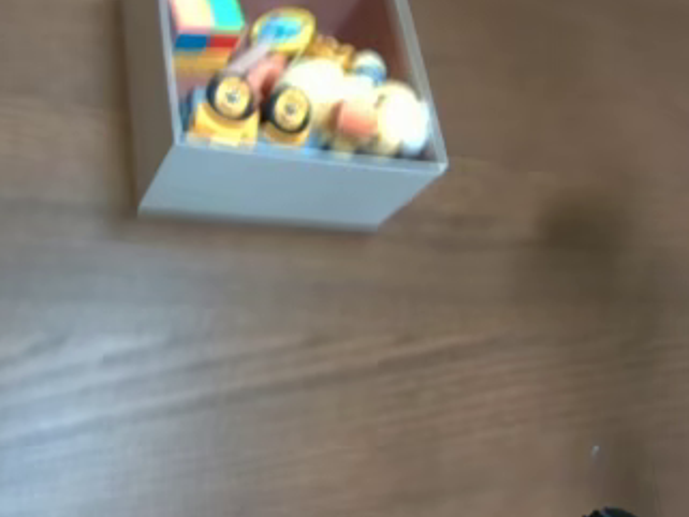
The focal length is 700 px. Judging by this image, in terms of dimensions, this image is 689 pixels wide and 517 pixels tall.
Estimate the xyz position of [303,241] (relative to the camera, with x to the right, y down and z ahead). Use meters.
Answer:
(-0.031, -0.012, 0.511)

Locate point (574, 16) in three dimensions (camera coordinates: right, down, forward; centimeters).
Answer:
(25.0, -26.8, 82.7)

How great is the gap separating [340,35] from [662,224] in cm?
38.0

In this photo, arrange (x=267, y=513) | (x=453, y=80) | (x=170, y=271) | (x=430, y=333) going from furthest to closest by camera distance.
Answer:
(x=453, y=80) > (x=430, y=333) > (x=170, y=271) > (x=267, y=513)

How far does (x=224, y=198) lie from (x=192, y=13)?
0.136m

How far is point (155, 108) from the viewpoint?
419mm

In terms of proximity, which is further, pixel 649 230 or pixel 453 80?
pixel 649 230

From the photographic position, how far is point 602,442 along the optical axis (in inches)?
22.84

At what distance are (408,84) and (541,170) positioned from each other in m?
0.224

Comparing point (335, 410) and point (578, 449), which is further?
point (578, 449)

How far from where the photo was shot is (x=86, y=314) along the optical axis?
40.6 cm

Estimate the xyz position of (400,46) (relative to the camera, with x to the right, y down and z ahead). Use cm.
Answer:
(3.9, -15.5, 52.7)

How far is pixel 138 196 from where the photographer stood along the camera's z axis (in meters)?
0.449

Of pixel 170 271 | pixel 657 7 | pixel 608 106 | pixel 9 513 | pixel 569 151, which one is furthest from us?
pixel 657 7

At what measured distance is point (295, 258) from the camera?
19.76 inches

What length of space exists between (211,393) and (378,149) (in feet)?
0.651

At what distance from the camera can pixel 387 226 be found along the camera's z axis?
558mm

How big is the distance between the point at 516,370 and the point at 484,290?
0.067 m

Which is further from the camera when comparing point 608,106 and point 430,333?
point 608,106

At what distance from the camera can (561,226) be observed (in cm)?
66.5

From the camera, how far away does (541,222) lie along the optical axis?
653 mm

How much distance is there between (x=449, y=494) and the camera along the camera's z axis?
0.487 meters

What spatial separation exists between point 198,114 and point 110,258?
10.7 cm
